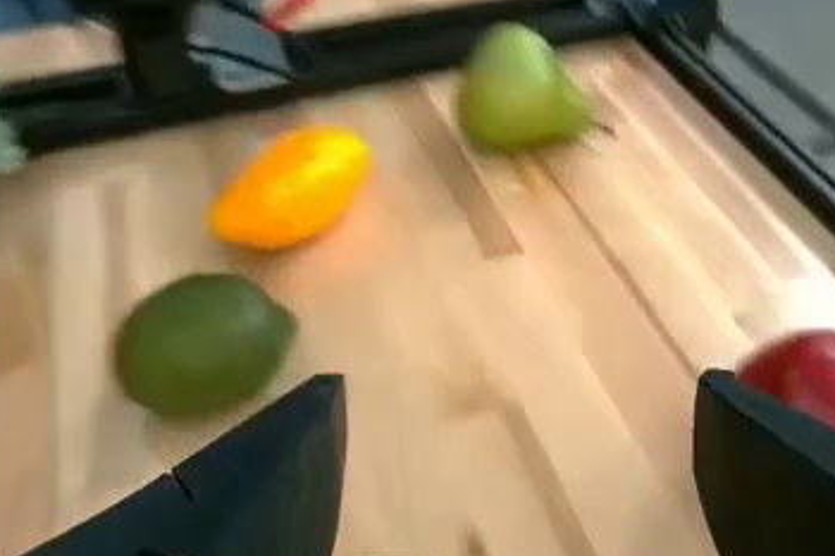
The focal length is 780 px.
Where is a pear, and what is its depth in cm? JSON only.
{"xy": [523, 106], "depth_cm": 49.4}
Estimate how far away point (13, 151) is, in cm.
43.0
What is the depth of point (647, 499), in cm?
35.0
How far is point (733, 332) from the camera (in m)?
0.418
